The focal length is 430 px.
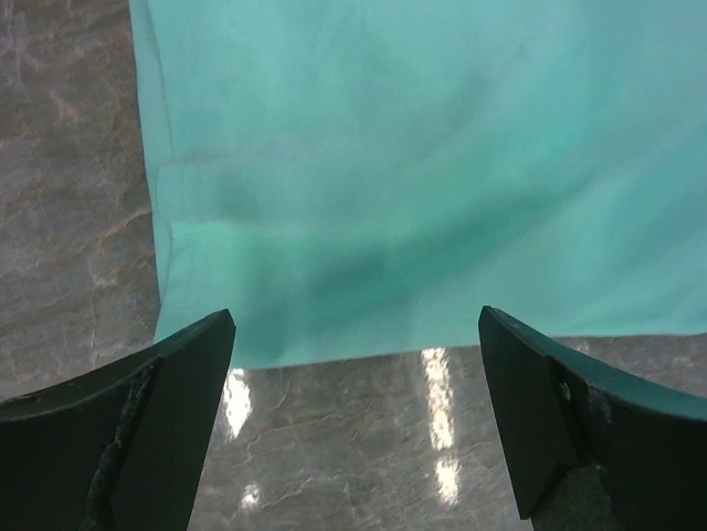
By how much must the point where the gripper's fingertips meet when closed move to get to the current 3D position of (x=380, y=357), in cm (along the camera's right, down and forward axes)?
(1.3, 2.9, 7.9)

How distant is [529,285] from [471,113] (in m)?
0.098

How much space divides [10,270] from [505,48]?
10.86 inches

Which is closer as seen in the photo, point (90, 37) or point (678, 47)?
point (90, 37)

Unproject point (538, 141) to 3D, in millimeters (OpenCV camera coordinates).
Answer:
(96, -68, 232)

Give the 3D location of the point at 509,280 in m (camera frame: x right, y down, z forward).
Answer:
(0.081, 0.007, 0.233)

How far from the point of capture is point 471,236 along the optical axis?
0.758ft

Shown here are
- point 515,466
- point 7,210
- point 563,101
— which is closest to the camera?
point 515,466

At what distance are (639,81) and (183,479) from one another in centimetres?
28.4

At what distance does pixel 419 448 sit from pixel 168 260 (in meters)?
0.163

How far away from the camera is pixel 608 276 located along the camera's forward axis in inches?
9.33

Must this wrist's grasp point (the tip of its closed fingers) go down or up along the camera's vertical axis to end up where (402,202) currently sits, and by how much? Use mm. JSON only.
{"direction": "up", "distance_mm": 52}

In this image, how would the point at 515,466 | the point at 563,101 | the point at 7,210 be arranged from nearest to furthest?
the point at 515,466 → the point at 7,210 → the point at 563,101

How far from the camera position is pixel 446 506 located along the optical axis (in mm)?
233

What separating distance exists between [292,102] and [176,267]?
0.335ft

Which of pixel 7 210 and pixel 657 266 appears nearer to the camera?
pixel 7 210

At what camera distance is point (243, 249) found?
220 mm

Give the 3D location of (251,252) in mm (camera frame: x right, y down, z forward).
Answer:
(-55, -7, 220)

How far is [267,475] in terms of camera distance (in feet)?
0.731

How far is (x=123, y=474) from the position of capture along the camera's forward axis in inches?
3.21

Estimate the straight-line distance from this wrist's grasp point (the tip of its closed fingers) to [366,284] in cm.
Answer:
7.8

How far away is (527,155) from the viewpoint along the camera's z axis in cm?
23.1

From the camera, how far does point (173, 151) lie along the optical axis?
0.215m

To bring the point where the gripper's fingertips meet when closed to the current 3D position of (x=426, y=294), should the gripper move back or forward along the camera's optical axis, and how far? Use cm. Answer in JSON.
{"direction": "forward", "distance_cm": 8.1}

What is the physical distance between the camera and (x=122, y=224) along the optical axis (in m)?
0.214

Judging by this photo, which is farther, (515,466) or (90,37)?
(90,37)

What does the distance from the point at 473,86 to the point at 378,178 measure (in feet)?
0.233
